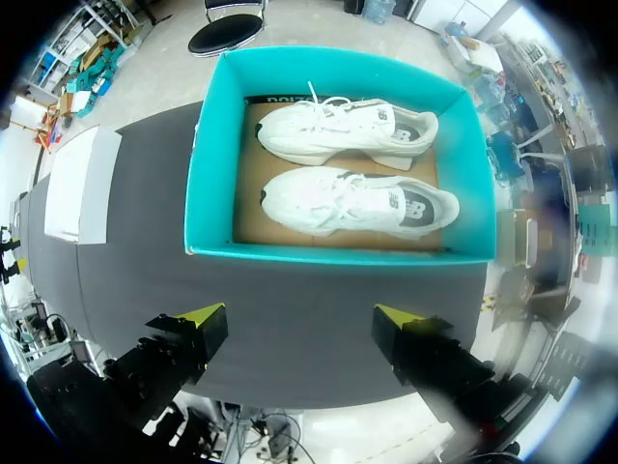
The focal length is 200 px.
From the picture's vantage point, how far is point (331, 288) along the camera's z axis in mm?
348

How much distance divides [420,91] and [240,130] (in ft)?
1.084

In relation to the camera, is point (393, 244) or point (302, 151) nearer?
point (302, 151)

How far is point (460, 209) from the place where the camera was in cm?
27.2

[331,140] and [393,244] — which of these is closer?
[331,140]

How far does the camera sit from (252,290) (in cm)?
34.8

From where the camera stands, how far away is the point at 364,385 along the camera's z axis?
0.354 metres

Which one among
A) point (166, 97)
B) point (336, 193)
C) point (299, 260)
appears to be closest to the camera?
point (299, 260)

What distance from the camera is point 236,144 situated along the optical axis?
31.5 centimetres

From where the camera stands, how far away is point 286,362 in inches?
13.81

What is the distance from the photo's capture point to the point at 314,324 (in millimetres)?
349

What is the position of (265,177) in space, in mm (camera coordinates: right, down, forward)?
(-64, -98, 338)

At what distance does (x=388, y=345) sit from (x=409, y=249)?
29.4 cm

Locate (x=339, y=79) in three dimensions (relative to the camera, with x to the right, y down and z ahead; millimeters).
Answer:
(60, -250, 256)

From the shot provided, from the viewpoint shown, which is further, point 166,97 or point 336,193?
point 166,97

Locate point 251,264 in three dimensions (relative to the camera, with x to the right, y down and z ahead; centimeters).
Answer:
(-8.9, 5.2, 34.7)

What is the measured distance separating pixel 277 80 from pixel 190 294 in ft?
1.384

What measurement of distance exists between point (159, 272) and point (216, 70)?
15.10 inches

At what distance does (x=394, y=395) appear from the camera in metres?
0.358

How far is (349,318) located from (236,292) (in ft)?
0.699

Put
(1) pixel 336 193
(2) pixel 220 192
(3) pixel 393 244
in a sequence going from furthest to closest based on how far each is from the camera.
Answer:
1. (3) pixel 393 244
2. (2) pixel 220 192
3. (1) pixel 336 193

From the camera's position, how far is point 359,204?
9.75 inches

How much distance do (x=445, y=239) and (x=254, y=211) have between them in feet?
1.168
